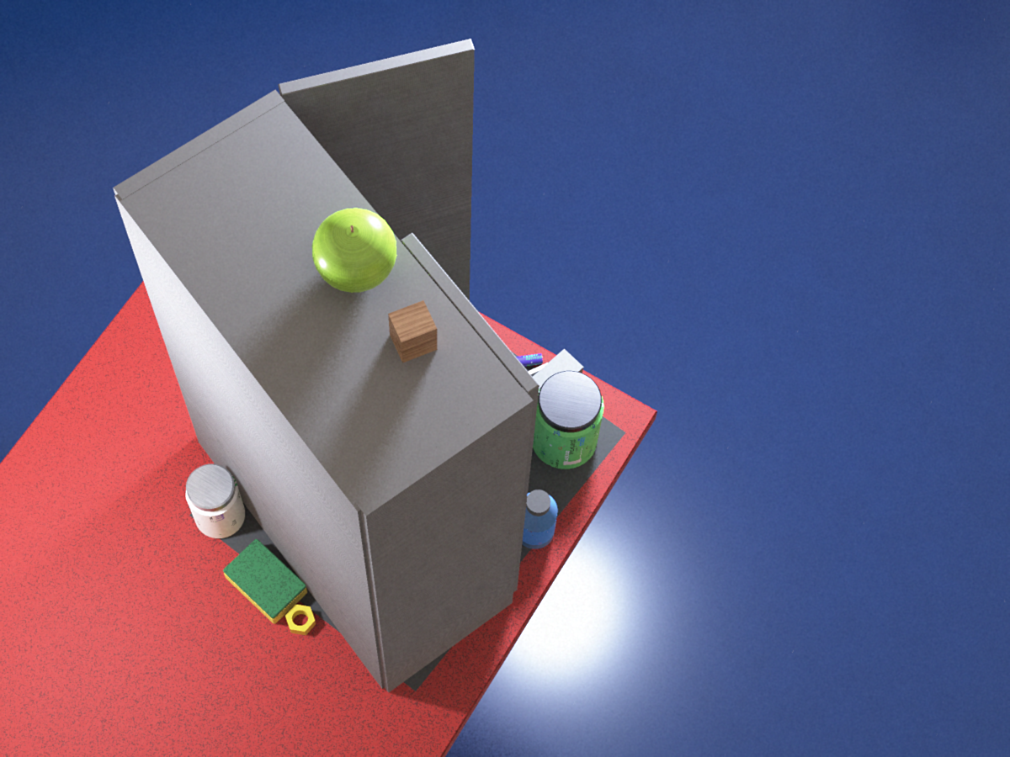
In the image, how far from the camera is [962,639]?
308.1 cm

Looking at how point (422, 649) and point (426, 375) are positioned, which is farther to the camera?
point (422, 649)

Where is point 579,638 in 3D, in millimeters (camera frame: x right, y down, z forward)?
(127, 443, 3063)

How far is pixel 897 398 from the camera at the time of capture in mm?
3264

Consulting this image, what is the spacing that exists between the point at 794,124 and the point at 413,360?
6.485 feet

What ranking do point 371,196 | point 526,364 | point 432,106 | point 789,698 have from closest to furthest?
point 432,106 → point 371,196 → point 526,364 → point 789,698

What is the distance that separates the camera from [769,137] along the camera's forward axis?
348.3 cm

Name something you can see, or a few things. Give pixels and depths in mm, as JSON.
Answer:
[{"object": "jar", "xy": [215, 500], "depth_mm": 2189}, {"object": "nut", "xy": [297, 611], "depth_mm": 2237}]

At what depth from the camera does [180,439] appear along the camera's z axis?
7.674 feet

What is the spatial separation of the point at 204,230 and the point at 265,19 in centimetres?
191.7

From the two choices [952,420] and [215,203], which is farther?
[952,420]

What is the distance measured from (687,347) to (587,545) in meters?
0.428

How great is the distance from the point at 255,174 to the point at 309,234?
86mm

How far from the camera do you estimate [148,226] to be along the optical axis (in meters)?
1.742

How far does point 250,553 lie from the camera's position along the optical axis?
2248 millimetres

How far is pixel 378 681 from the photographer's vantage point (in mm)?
2202

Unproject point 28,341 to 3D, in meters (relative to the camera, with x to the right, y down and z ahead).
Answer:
(-0.865, -0.068, 3.263)

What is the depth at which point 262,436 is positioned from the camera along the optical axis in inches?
72.87
